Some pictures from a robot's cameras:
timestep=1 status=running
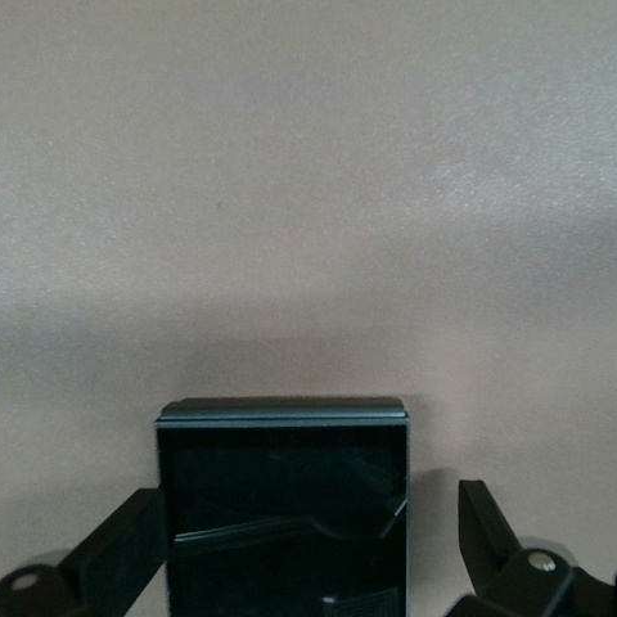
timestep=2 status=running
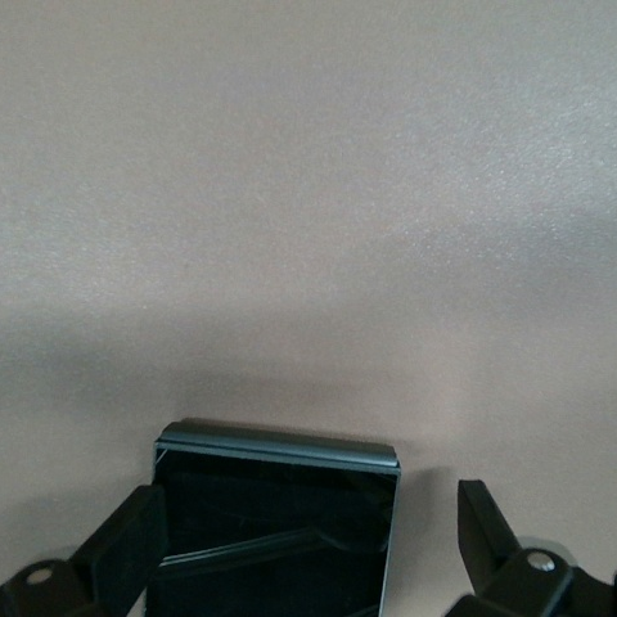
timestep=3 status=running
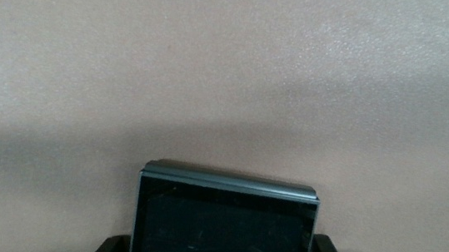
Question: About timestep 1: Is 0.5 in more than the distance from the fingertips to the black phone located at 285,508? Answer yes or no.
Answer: no

